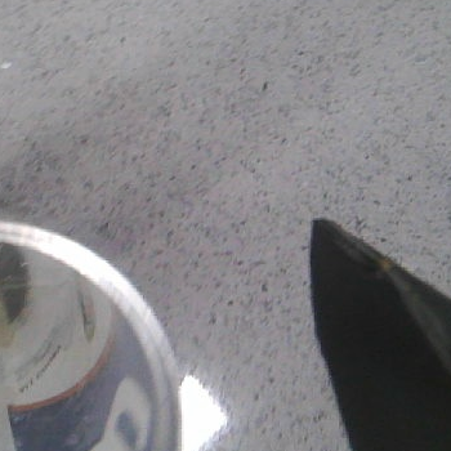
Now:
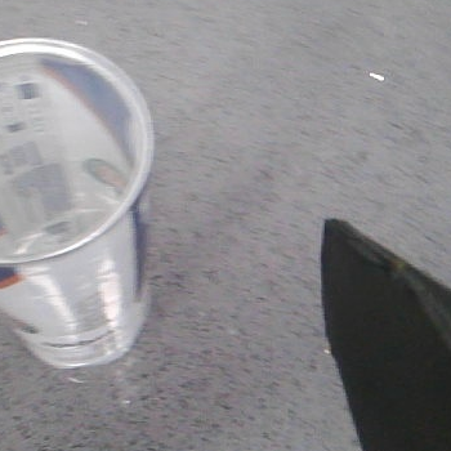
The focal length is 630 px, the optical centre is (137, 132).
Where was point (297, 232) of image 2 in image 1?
[199, 172]
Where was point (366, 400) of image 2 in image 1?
on the gripper
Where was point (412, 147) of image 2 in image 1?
[317, 73]
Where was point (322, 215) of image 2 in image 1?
[226, 152]
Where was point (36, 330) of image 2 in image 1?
out of view
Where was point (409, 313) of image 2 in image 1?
on the gripper
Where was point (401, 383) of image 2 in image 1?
on the gripper
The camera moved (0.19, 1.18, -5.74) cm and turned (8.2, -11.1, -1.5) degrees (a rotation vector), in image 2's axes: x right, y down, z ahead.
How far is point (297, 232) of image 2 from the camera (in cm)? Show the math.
In image 1: (199, 172)
Lens distortion: small
Corrected for the turn = (199, 172) rotated by (-8.2, 11.1, 1.5) degrees = (327, 271)
Parallax in y = 271 − 232 = 39 px
Pixels from centre = 271 − 132 = 139 px
Depth = (focal length × move down − pixels from centre × move ahead) / parallax = (630 × 1.18 − 139 × (-5.74)) / 39 = (743.4 − (-797.86)) / 39 = 1541.26 / 39 = 39.5 cm
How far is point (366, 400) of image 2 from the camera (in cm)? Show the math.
In image 1: it moves with the camera, so can't triangulate
Depth ≈ 9.6 cm
